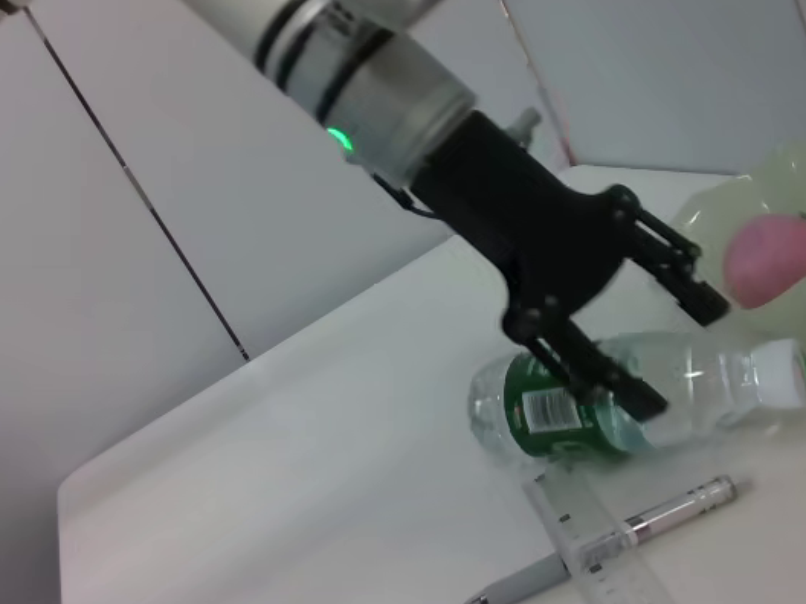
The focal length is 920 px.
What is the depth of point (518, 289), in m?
0.397
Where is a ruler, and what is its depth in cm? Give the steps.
Location: (622, 591)
Edges: (569, 570), (633, 531)
Size in pixels = sqrt((633 - 569)**2 + (570 - 531)**2) = 75 px
True size ~ 3.4 cm
Depth = focal length * true size / size in pixels = 920 * 3.4 / 75 = 41.7 cm
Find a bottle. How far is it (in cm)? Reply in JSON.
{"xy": [524, 415], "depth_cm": 48.0}
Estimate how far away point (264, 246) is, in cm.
91.1
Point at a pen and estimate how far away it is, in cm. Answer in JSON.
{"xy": [548, 572], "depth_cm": 42.5}
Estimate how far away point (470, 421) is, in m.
0.545
